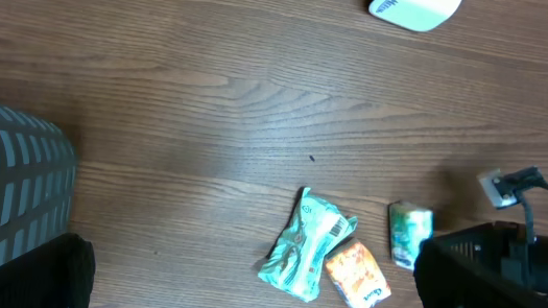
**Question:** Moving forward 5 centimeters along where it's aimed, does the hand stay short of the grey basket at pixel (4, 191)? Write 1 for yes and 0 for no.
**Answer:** 1

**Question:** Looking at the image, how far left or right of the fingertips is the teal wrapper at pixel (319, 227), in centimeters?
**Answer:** It comes to 7.9 centimeters right.

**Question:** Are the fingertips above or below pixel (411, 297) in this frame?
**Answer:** In the frame, the fingertips are above pixel (411, 297).

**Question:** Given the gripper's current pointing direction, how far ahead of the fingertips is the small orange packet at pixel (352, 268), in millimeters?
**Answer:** 220 millimeters in the pointing direction.

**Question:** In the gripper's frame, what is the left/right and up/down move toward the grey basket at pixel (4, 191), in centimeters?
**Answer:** Aligning the claw with the grey basket at pixel (4, 191) in gripper coordinates takes 14.9 centimeters left and 4.8 centimeters down.

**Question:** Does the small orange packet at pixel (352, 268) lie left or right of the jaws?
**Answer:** For the small orange packet at pixel (352, 268), it's right.

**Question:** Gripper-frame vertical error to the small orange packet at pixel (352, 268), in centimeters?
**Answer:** The TCP, moving up or down in the gripper's own frame to center on the small orange packet at pixel (352, 268), needs to go 24.8 centimeters down.

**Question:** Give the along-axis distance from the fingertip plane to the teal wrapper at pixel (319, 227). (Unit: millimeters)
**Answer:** Estimated 238 millimeters.

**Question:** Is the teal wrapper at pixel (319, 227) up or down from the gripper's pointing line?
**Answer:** For pointing at the teal wrapper at pixel (319, 227), the required vertical shift in the gripper frame is down.

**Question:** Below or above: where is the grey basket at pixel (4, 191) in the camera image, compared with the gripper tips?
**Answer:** In the camera image, the grey basket at pixel (4, 191) is above the gripper tips.

